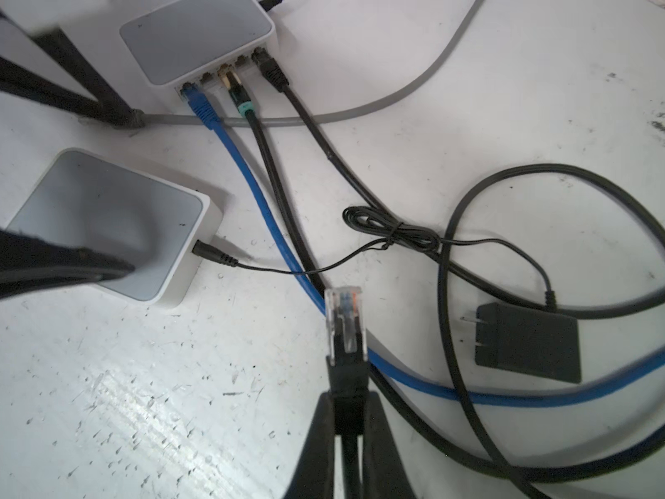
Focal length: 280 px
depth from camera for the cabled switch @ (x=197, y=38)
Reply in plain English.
The camera is 215mm from the cabled switch @ (x=197, y=38).
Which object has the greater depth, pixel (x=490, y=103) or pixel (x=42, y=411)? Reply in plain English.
Probably pixel (x=490, y=103).
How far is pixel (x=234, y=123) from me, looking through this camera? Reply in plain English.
217mm.
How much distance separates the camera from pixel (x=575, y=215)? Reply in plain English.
Depth: 201mm.
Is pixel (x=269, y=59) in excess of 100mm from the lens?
yes
